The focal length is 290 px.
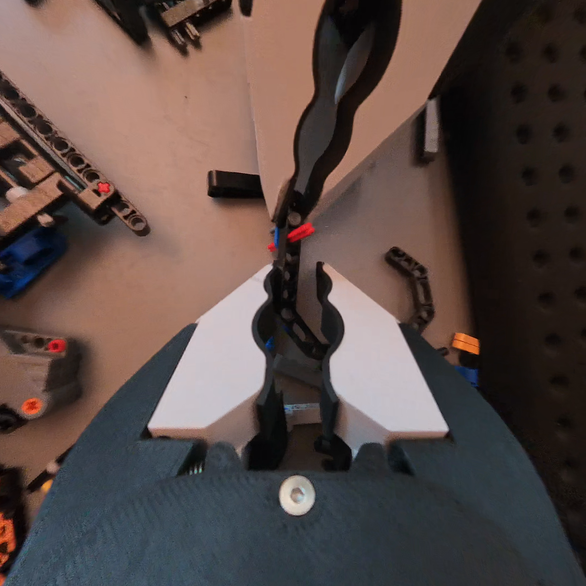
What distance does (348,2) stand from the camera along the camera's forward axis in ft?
0.493

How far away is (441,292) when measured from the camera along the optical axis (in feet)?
0.535

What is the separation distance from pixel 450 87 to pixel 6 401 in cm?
26.1

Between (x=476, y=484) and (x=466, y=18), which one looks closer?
(x=476, y=484)

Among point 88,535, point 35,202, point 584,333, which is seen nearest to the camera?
point 88,535

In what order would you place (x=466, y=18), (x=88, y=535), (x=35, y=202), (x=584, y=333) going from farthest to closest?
(x=584, y=333), (x=35, y=202), (x=466, y=18), (x=88, y=535)

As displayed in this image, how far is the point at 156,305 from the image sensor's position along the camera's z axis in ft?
0.487

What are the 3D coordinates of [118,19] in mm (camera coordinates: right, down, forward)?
(-85, -134, 144)

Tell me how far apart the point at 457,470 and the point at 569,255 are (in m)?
0.157

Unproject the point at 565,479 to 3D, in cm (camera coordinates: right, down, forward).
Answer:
(14.1, 9.6, 14.3)

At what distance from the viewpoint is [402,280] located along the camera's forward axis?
0.161m

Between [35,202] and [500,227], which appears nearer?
[35,202]

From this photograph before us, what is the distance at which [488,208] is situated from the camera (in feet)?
0.490

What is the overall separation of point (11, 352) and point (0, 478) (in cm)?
6.5

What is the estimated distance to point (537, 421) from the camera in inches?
5.66

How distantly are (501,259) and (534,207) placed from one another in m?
0.031

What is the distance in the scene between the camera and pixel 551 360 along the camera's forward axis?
14.4 cm

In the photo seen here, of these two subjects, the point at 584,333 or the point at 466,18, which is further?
the point at 584,333

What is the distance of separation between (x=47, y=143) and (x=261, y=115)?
87 mm

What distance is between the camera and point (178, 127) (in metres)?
0.151

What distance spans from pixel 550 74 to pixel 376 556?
0.225m

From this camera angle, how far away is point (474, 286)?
0.518 ft

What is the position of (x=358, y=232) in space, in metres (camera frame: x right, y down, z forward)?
(0.037, -0.034, 0.159)
